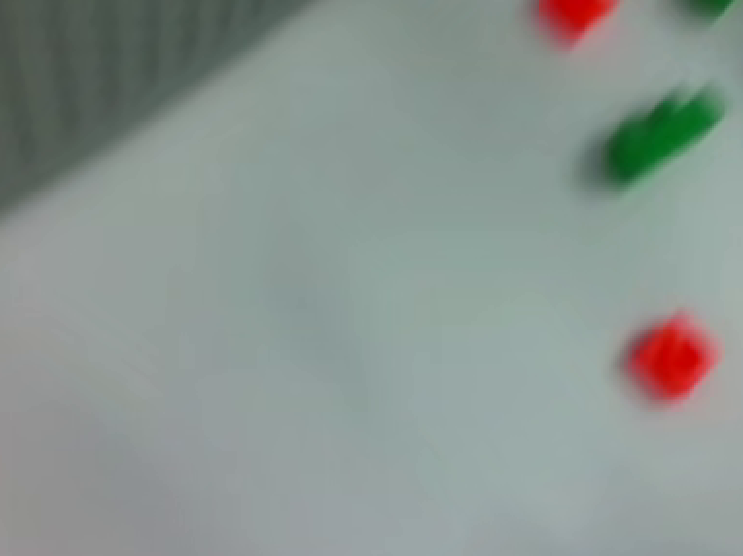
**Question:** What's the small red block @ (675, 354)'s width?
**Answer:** About 2.1 cm, judging by the image.

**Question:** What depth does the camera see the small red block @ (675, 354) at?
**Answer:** Roughly 29.8 cm from the viewpoint.

